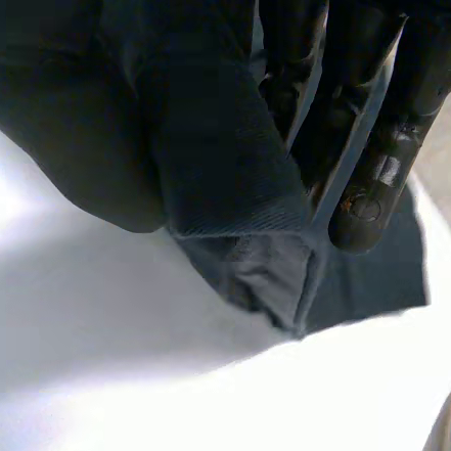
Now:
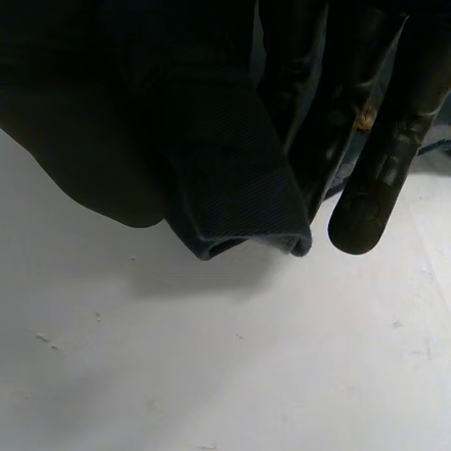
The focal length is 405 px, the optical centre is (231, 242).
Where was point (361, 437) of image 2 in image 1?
out of view
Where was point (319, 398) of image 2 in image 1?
out of view
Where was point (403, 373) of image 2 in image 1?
out of view
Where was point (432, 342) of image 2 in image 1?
out of view
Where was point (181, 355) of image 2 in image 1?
out of view
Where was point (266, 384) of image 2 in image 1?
out of view
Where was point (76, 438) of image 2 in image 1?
out of view
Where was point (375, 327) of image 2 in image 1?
out of view
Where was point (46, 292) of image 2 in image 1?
out of view
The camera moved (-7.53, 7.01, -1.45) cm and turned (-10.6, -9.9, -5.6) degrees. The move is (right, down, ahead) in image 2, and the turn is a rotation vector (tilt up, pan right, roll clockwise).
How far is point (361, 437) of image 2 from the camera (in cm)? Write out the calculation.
Match in image 1: out of view, so can't triangulate
Depth ≈ 17.0 cm
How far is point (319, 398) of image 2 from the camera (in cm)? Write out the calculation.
Match in image 1: out of view, so can't triangulate
Depth ≈ 16.3 cm
